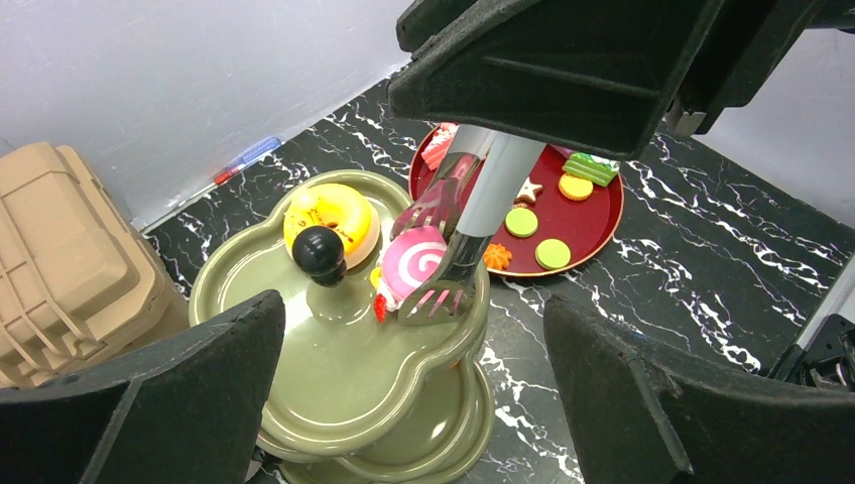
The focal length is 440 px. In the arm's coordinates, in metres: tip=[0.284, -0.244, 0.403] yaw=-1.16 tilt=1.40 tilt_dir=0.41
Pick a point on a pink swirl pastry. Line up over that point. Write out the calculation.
Pink swirl pastry: pixel (413, 269)
Going straight down, the gripper lands at: (417, 385)
Gap right in the image ≈ -0.002 m
Gap up in the image ≈ 0.053 m
Image right, in the arm's axes = (cos(yaw), sin(yaw)) = (cos(-1.16), sin(-1.16)) = (0.399, -0.917)
Image up, in the arm's axes = (-sin(yaw), cos(yaw)) = (0.917, 0.399)
Move = gap right · image right + gap up · image up = -0.002 · (0.399, -0.917) + 0.053 · (0.917, 0.399) = (0.048, 0.023) m
Target = tip + move = (0.284, -0.244) + (0.048, 0.023) = (0.332, -0.221) m
Length of the move = √(0.048² + 0.023²) = 0.053 m
Lined up already (within 0.02 m)? 0.053 ≥ 0.02, so no
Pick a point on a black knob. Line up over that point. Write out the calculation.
Black knob: pixel (319, 246)
Going straight down, the gripper lands at: (417, 385)
Gap right in the image ≈ -0.054 m
Gap up in the image ≈ 0.062 m
Image right, in the arm's axes = (cos(yaw), sin(yaw)) = (cos(-1.16), sin(-1.16)) = (0.399, -0.917)
Image up, in the arm's axes = (-sin(yaw), cos(yaw)) = (0.917, 0.399)
Move = gap right · image right + gap up · image up = -0.054 · (0.399, -0.917) + 0.062 · (0.917, 0.399) = (0.035, 0.074) m
Target = tip + move = (0.284, -0.244) + (0.035, 0.074) = (0.319, -0.170) m
Length of the move = √(0.035² + 0.074²) = 0.082 m
Lined up already (within 0.02 m)? 0.082 ≥ 0.02, so no
